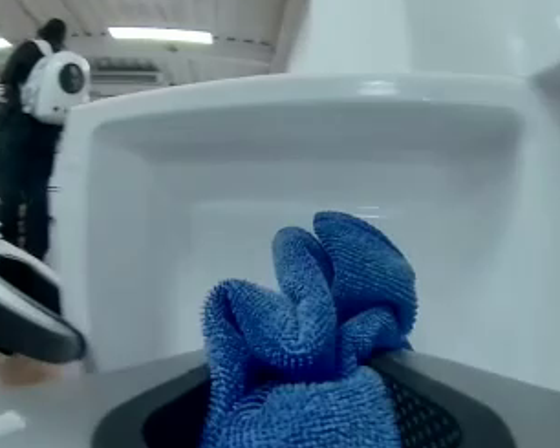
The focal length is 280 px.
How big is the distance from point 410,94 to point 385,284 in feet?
0.28

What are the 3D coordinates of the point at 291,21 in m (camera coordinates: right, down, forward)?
(0.084, -2.136, 2.510)

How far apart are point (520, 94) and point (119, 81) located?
5.04 meters

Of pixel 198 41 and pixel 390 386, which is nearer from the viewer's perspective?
pixel 390 386

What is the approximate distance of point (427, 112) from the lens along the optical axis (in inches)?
4.41

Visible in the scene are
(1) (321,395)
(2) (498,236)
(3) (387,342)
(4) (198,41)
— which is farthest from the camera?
(4) (198,41)

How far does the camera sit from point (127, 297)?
7.09 inches

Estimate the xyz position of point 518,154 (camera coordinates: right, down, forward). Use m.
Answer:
(0.112, -0.032, 0.100)

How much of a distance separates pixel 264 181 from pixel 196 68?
4380 millimetres

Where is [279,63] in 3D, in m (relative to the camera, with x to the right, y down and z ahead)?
(-0.044, -2.070, 3.254)

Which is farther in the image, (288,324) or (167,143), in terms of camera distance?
(167,143)

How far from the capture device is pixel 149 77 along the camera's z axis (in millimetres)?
3854

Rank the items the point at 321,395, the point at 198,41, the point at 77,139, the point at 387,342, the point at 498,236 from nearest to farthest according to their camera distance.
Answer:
the point at 321,395, the point at 387,342, the point at 498,236, the point at 77,139, the point at 198,41

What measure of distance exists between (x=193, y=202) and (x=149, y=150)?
46 millimetres

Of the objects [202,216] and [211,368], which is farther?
[202,216]

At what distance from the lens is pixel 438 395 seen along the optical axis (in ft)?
0.19

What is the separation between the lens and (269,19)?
291.1 centimetres

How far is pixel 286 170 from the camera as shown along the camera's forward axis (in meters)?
0.16

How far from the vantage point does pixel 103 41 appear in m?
3.08

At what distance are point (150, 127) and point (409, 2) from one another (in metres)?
0.33

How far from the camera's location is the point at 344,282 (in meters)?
0.10

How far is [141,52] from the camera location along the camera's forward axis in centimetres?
316.2

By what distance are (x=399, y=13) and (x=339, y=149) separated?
0.29 m
